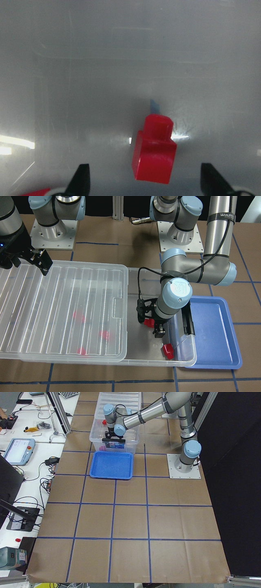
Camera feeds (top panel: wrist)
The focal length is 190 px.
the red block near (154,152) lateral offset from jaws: 0.3 inches right
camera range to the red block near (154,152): 6.5 inches
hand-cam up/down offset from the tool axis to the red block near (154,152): 0.4 inches up
